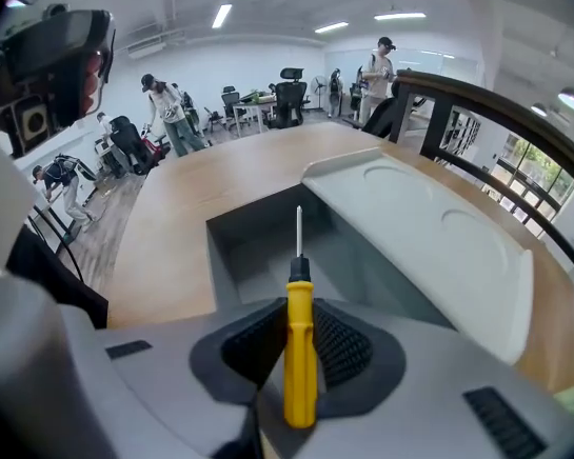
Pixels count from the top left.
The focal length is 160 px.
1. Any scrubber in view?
no
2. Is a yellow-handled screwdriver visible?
yes
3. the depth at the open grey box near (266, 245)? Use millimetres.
194 millimeters
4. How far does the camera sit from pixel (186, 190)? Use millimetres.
325 millimeters
